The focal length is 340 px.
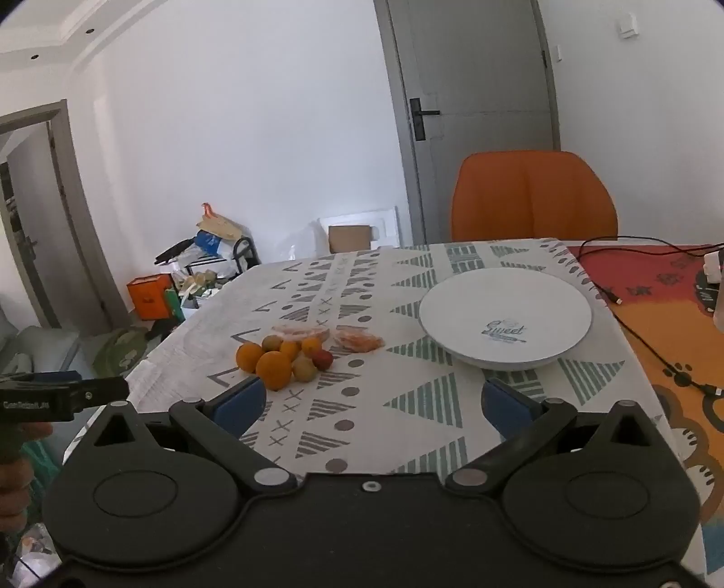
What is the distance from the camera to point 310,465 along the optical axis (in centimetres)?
26.4

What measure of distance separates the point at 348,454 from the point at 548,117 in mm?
1883

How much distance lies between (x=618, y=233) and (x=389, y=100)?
1.286 metres

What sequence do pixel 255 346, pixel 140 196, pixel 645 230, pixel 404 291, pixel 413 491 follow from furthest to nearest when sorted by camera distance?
pixel 140 196, pixel 645 230, pixel 404 291, pixel 255 346, pixel 413 491

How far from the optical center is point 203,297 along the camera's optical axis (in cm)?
179.2

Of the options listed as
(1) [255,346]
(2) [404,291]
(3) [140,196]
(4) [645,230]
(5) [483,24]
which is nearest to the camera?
(1) [255,346]

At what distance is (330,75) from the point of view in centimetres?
152.6

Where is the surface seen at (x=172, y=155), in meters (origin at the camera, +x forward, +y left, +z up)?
(1.839, 1.351, 0.968)

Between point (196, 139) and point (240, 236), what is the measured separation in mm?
734

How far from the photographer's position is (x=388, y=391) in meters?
0.334

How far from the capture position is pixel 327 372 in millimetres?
379

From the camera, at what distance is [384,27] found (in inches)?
52.99

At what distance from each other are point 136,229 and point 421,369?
2.694 metres

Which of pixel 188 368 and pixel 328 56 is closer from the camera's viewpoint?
pixel 188 368

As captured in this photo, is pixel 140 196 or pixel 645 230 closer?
pixel 645 230

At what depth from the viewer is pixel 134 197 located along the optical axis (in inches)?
79.53

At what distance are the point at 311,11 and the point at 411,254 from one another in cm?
170.8

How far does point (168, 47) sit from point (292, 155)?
50.96 inches

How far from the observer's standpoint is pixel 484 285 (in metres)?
0.443

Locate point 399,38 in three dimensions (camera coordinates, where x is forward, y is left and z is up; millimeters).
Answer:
(1371, -142, 1354)

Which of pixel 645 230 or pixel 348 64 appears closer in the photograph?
pixel 645 230

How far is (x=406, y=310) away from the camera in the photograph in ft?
1.530

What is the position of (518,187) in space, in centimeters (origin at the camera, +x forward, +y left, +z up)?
(82.7, -39.9, 30.5)
